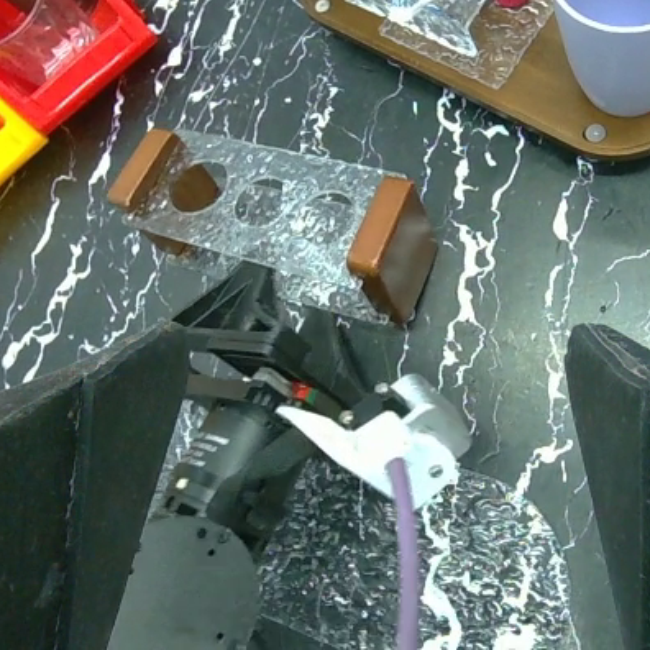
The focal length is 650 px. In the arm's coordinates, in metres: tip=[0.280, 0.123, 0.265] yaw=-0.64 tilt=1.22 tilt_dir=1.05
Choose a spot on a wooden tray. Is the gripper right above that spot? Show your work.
Wooden tray: pixel (544, 99)
Where the gripper would land: (526, 417)
Error right in the picture ≈ 0.027 m
Error up in the picture ≈ 0.186 m
Picture right, in the arm's axes = (cos(yaw), sin(yaw)) = (cos(-0.64), sin(-0.64)) = (0.802, -0.597)
Picture up, in the arm's axes = (-sin(yaw), cos(yaw)) = (0.597, 0.802)
Move = error right × picture right + error up × picture up = 0.027 × (0.802, -0.597) + 0.186 × (0.597, 0.802) = (0.133, 0.133) m
New position = tip + move = (0.280, 0.123) + (0.133, 0.133) = (0.413, 0.256) m
Length of the move = √(0.133² + 0.133²) = 0.188 m
Lined up (within 0.02 m)? 0.188 ≥ 0.02, so no
